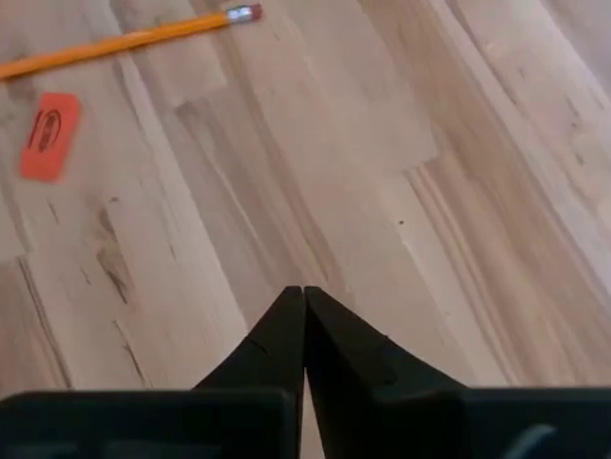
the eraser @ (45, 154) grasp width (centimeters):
2.2
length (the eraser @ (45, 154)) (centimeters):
4.9
